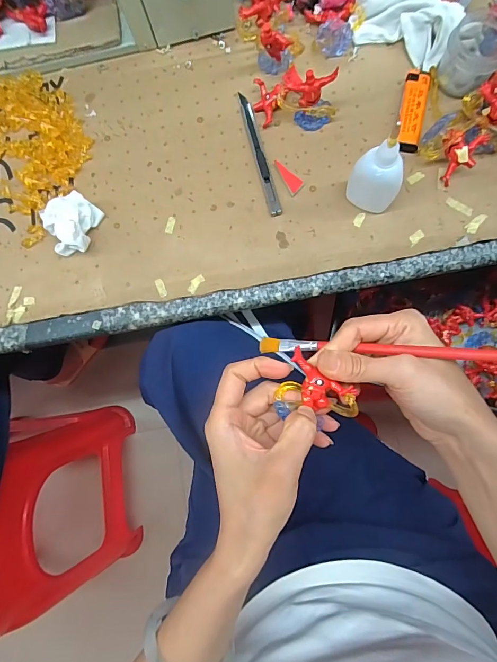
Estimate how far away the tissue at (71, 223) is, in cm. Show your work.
Opposite edges: (94, 204), (55, 252)
Real size ~ 6.1 cm
Size in pixels = sqrt((94 - 55)**2 + (252 - 204)**2) = 62 px
Focal length ~ 380 px
Distance from the camera = focal length * real size / size in pixels = 380 * 6.1 / 62 = 37.4 cm
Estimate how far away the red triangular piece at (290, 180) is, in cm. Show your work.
Opposite edges: (274, 160), (295, 194)
Real size ~ 4.0 cm
Size in pixels = sqrt((295 - 274)**2 + (194 - 160)**2) = 40 px
Distance from the camera = focal length * real size / size in pixels = 380 * 4.0 / 40 = 38.0 cm
